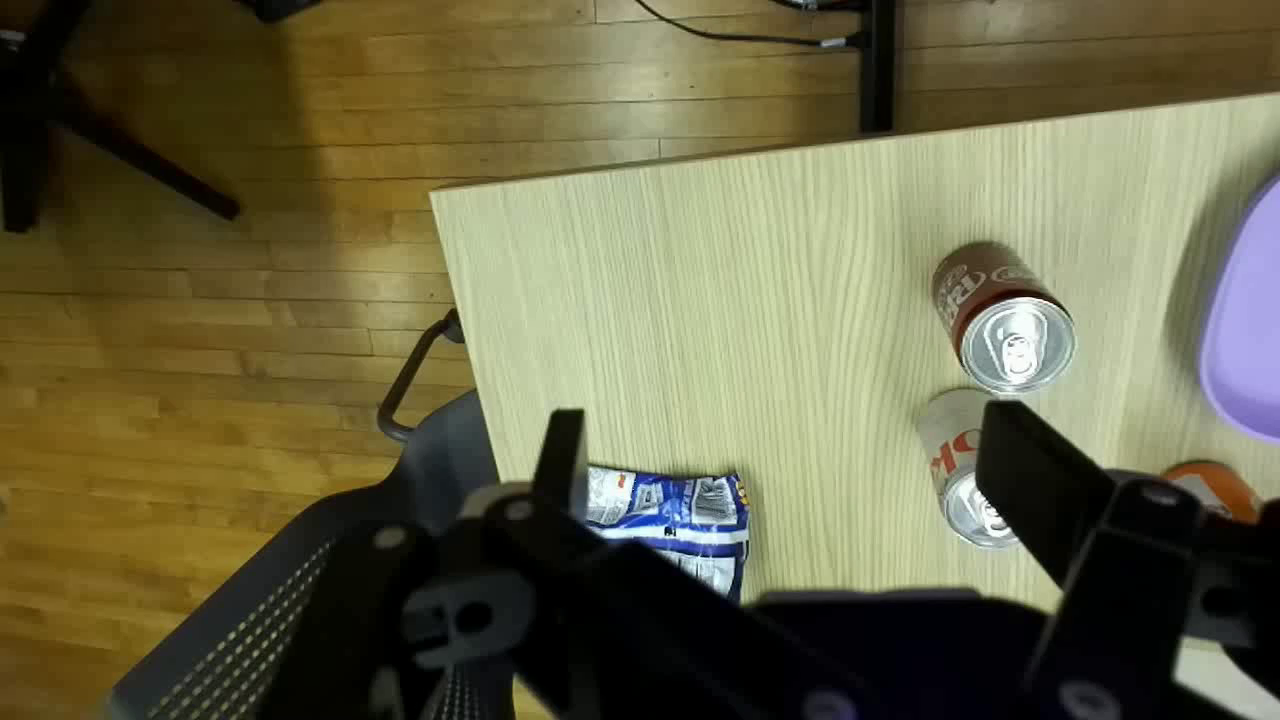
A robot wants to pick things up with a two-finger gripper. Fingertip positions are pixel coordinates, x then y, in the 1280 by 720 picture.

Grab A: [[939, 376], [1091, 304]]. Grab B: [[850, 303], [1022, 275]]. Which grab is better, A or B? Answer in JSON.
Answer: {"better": "A", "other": "finger_hits_object"}

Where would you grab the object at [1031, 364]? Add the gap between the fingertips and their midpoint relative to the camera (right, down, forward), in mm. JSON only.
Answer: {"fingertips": [[938, 359], [1073, 286]], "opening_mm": 77, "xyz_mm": [195, -15, 400]}

